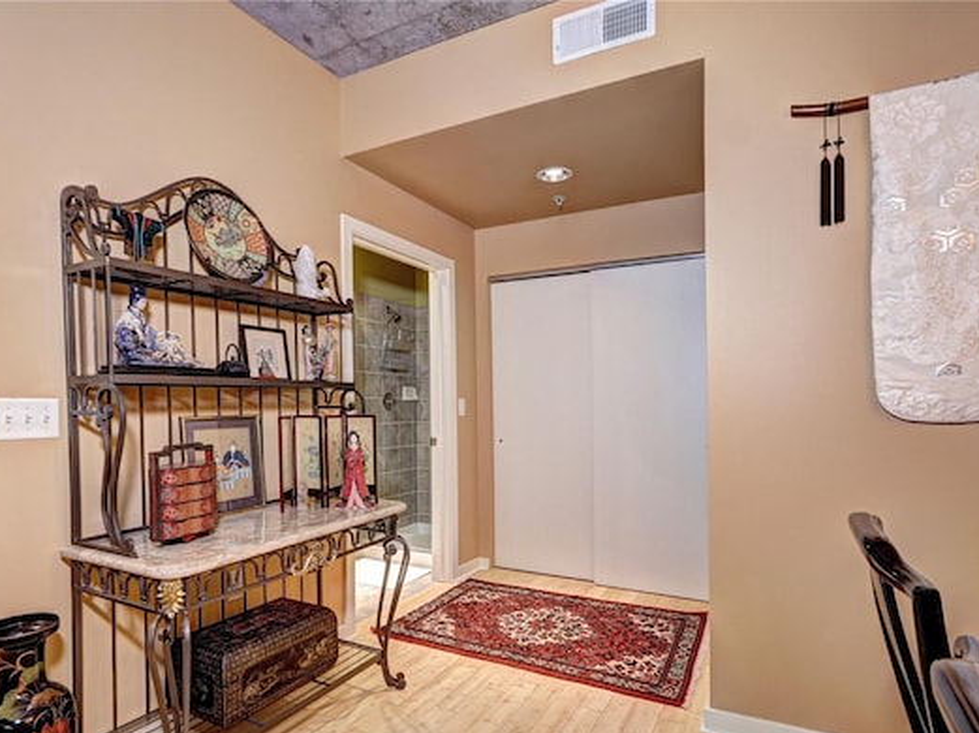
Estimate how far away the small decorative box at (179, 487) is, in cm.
167.0
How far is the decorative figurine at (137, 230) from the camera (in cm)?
183.4
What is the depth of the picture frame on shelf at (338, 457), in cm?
236.9
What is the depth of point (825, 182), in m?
1.800
